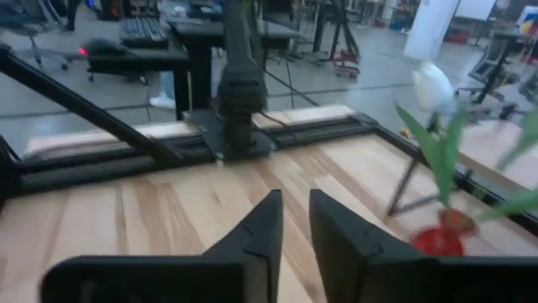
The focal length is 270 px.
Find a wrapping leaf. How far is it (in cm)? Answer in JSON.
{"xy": [522, 203], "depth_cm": 23.9}
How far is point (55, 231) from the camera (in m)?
0.347
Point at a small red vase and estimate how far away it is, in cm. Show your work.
Pixel: (435, 240)
Opposite edges: (410, 241), (460, 241)
Apparent span = 460 - 410 = 50 px
Physical span ≈ 5.5 cm
Depth = focal length · physical span / apparent span = 270 · 5.5 / 50 = 29.7 cm
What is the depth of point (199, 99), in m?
1.039
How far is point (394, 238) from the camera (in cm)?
6.7
